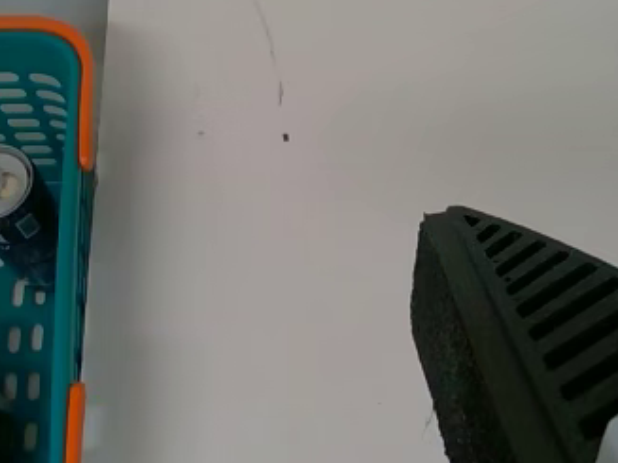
For this image, determine the depth of the spot at x=503, y=21.
1) 37.4 centimeters
2) 54.4 centimeters
2
Report the depth value at the spot at x=138, y=53.
1) 33.1 centimeters
2) 52.3 centimeters
2
Let me know the depth of the spot at x=416, y=428.
1) 5.3 centimeters
2) 21.6 centimeters
3) 10.7 centimeters
4) 43.6 centimeters
4
